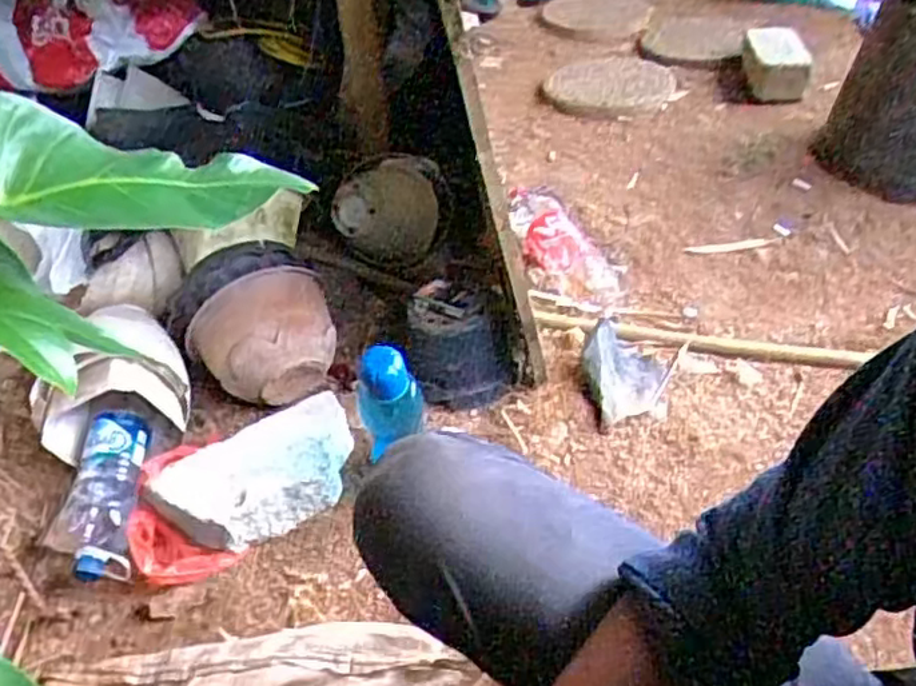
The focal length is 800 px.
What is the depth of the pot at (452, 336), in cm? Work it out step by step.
Edges: (452, 283), (452, 409)
Real span ≈ 17.8 cm
Span in pixels = 409 - 283 = 126 px
Distance = focal length × real span / span in pixels = 800 × 17.8 / 126 = 113.0 cm
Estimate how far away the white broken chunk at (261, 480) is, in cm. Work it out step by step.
Edges: (158, 513), (348, 422)
Real span ≈ 27.4 cm
Span in pixels = √((348 - 158)² + (513 - 422)²) = 211 px
Distance = focal length × real span / span in pixels = 800 × 27.4 / 211 = 103.9 cm
